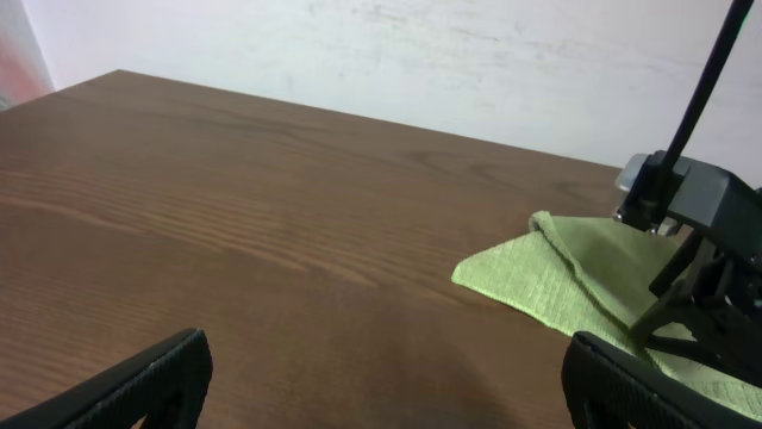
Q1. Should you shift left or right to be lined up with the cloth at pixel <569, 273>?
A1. right

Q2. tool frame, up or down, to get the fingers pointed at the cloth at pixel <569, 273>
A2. down

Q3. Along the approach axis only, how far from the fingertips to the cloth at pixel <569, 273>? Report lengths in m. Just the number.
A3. 0.234

